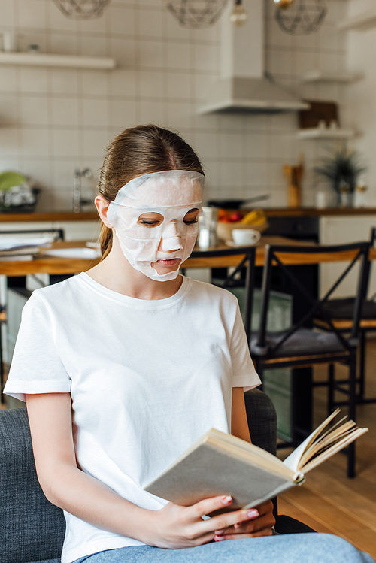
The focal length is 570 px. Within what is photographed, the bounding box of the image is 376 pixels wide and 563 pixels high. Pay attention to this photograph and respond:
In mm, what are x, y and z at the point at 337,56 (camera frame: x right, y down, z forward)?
(1352, -2036, 5148)

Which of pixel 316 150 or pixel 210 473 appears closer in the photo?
pixel 210 473

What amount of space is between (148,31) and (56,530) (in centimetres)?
425

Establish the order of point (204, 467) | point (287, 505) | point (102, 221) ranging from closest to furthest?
point (204, 467), point (102, 221), point (287, 505)

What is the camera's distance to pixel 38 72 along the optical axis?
426cm

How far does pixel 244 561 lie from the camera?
0.76 metres

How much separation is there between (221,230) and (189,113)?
7.70 ft

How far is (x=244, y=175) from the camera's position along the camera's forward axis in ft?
16.1

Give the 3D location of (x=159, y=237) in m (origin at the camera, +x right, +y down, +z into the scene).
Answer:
(-0.05, -0.08, 1.01)

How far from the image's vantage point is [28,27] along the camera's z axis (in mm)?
4211

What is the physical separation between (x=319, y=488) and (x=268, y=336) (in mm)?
595

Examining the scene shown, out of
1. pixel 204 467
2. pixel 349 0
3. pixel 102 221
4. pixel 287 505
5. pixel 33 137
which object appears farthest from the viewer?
pixel 349 0

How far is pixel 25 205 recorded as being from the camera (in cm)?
396

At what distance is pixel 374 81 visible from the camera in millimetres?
4879

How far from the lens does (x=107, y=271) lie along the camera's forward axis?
104 centimetres

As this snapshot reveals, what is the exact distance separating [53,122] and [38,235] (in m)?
1.14

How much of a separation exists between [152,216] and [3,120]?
3641 mm

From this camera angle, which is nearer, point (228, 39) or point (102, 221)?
point (102, 221)

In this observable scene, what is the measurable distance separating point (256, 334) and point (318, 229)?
7.49 ft

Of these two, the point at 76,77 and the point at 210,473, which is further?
the point at 76,77

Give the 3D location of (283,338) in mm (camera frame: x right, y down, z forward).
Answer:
(352, 210, 2086)

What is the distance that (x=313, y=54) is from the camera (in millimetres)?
5043

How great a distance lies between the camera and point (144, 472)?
2.96 feet
